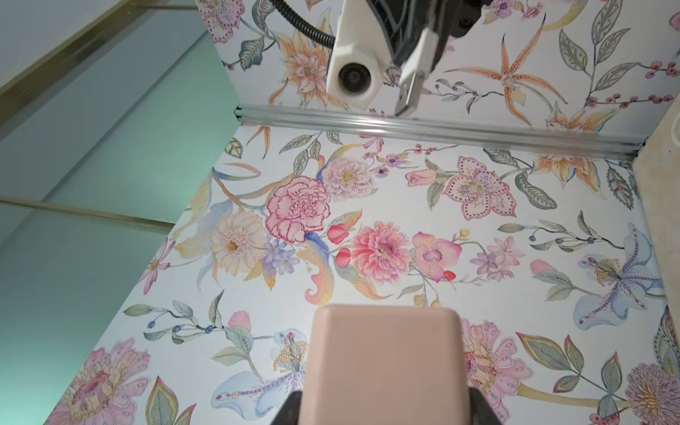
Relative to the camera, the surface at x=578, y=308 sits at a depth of 20.5 inches.
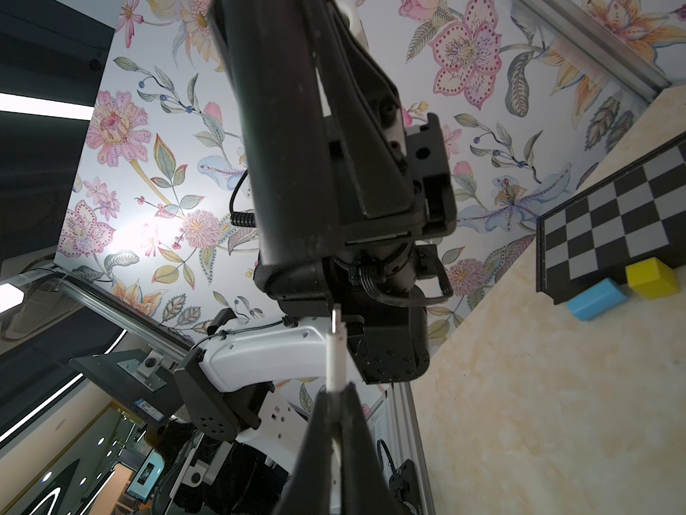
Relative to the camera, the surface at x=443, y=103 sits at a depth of 22.4 inches.
